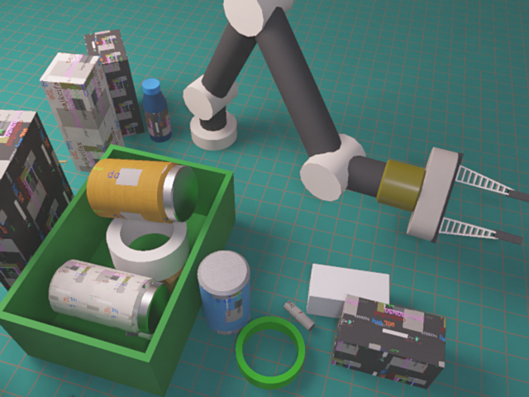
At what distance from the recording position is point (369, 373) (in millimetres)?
654

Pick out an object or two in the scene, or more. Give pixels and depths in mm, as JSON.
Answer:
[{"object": "bottle", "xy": [156, 111], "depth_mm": 874}, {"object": "box", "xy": [82, 107], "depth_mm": 761}]

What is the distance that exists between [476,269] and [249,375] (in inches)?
15.56

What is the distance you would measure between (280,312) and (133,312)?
0.215 m

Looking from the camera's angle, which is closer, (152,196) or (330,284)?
(152,196)

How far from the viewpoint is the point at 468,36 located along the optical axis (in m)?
1.183

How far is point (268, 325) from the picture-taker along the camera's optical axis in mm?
686

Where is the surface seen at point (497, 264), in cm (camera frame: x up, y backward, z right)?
(-10.4, -77.1, 36.8)

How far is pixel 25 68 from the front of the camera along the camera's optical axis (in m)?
1.074

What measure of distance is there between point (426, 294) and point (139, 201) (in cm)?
44.3

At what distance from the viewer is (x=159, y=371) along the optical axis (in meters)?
0.586

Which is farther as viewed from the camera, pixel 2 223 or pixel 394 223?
pixel 394 223

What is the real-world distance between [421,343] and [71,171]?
0.651 meters

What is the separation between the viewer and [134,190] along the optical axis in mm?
640

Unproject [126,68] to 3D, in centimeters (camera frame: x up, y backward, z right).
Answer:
(22.2, -83.2, -23.5)

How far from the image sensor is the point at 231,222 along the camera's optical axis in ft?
2.578

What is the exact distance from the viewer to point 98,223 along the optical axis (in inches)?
29.91

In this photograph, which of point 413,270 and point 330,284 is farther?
point 413,270
